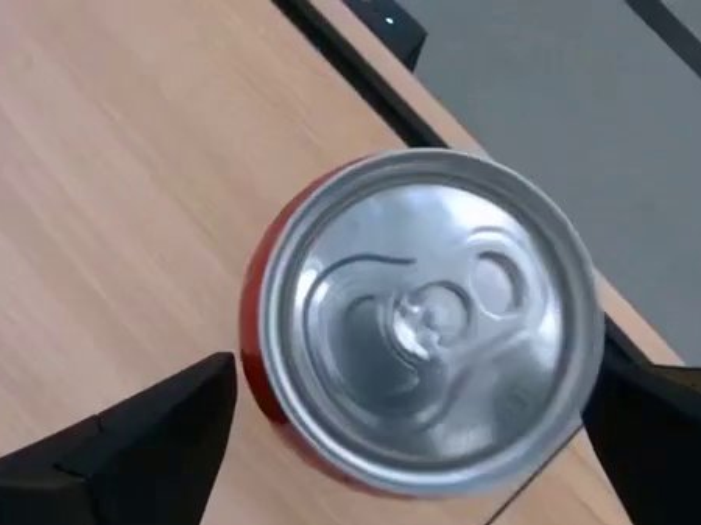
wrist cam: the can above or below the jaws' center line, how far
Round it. 2 cm up
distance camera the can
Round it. approx. 8 cm
